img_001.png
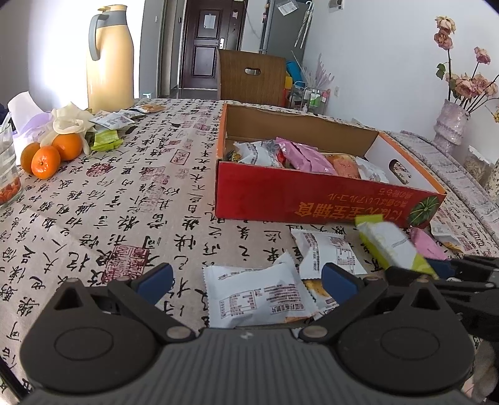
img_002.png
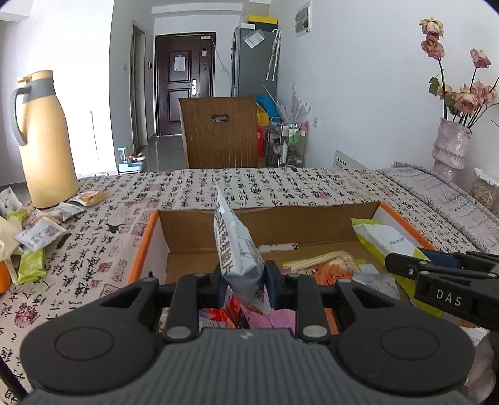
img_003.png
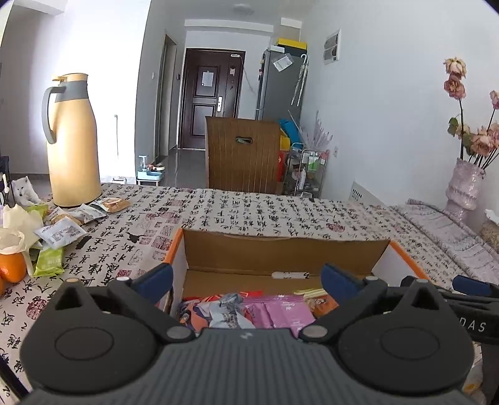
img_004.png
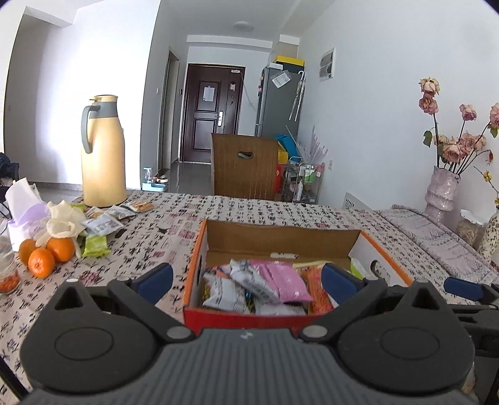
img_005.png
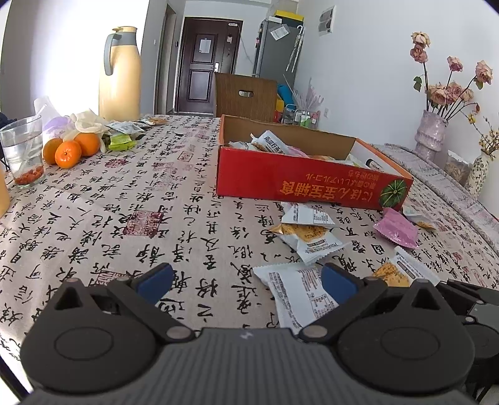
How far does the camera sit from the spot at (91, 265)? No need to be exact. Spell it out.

Eighteen centimetres

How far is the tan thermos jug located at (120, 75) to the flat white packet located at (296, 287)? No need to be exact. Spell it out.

Sixty-eight centimetres

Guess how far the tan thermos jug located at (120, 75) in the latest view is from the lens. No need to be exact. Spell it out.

Fifty-one centimetres

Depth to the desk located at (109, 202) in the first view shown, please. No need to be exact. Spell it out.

Twenty-five centimetres

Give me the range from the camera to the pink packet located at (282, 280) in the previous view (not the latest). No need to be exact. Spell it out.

Thirty-two centimetres

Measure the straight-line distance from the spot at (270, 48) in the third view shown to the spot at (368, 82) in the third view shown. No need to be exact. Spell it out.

One hundred seventy-four centimetres

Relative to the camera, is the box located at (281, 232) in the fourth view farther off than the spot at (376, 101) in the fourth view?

No

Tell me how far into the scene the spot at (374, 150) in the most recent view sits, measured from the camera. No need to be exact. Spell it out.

Forty-four centimetres

